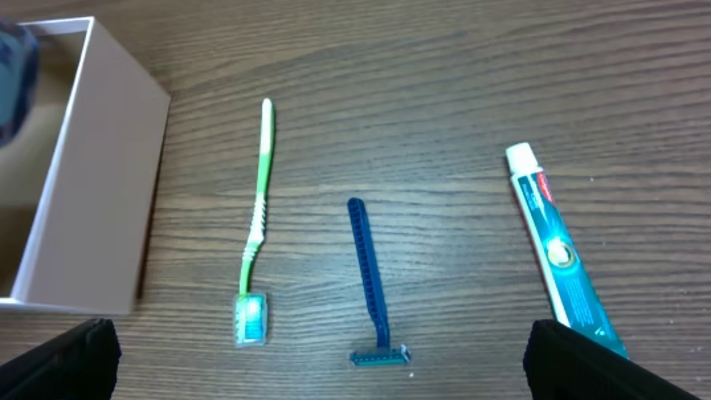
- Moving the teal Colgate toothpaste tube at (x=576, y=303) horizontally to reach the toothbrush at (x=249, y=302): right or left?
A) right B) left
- B
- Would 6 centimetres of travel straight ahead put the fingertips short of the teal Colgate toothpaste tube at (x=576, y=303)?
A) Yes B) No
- A
